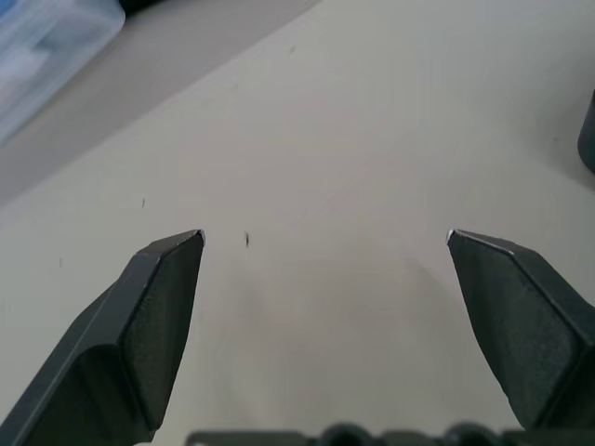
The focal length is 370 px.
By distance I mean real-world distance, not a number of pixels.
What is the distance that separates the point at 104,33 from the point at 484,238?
375mm

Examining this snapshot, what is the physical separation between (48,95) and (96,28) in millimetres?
75

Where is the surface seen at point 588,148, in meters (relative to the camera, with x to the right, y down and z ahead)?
(0.111, -0.029, 0.138)

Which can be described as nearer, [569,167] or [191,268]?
[191,268]

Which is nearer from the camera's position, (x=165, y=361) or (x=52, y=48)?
(x=165, y=361)

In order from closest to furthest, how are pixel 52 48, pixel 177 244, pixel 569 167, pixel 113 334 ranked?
pixel 113 334
pixel 177 244
pixel 569 167
pixel 52 48

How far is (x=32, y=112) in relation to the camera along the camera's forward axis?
1.002ft

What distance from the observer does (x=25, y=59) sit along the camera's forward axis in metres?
0.289

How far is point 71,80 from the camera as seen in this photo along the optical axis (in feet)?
1.063

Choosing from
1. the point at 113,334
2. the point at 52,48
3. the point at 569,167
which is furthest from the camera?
the point at 52,48

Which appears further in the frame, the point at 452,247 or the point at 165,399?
the point at 452,247

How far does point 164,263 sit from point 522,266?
72 mm

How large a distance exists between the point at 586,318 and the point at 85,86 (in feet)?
1.228

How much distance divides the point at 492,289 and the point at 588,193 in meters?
0.089

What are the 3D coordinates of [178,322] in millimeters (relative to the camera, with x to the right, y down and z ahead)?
(-26, 22, 80)

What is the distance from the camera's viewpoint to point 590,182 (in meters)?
0.137

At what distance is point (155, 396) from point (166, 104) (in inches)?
9.30

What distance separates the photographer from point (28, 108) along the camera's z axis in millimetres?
302

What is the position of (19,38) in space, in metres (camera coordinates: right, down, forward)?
(-0.215, -0.144, 0.281)

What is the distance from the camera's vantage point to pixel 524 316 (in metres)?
0.070

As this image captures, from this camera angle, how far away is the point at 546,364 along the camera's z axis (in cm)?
6.5

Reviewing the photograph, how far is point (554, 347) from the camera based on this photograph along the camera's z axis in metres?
0.063

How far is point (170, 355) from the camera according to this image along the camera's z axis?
7.5 centimetres
